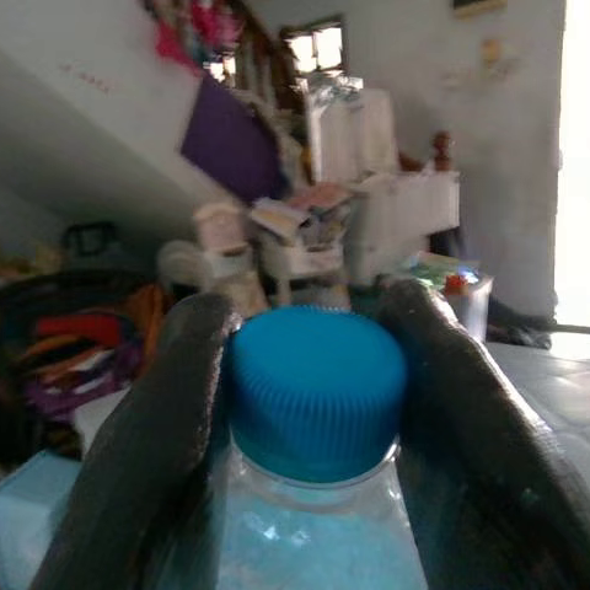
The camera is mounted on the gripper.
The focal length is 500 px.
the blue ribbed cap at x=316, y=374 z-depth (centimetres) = 7.4
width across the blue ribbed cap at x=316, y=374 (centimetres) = 2.5
